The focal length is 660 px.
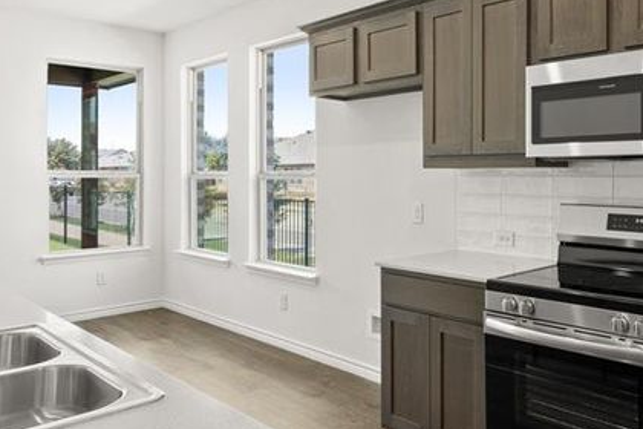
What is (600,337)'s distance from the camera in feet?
7.31

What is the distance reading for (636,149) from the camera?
236 centimetres

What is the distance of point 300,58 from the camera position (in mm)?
4944

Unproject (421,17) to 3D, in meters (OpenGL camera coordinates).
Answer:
(0.53, 1.04, -3.33)

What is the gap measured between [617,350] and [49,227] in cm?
523

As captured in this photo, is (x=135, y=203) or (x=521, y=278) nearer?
(x=521, y=278)

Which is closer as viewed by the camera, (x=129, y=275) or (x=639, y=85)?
(x=639, y=85)

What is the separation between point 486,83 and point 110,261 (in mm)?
4498

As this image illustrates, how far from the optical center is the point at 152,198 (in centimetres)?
665

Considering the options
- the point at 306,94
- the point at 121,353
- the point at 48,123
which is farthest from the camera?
the point at 48,123

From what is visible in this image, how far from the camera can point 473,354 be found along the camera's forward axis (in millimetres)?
2829

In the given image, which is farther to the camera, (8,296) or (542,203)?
(542,203)

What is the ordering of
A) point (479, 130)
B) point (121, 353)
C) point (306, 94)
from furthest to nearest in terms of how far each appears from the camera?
point (306, 94) > point (479, 130) > point (121, 353)

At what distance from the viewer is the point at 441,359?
2.98m

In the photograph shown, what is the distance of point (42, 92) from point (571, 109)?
4869 mm

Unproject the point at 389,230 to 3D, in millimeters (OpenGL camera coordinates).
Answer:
(447, -94, -4140)

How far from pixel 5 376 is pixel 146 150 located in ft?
16.7

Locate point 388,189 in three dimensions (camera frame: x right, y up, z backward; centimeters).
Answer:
(44, 17, -413)

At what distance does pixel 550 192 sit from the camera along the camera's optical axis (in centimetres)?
311

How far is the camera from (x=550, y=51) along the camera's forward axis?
2721 mm

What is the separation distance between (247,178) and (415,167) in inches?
75.3

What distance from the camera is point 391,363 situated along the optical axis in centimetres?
327

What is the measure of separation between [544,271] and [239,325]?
3.34 meters
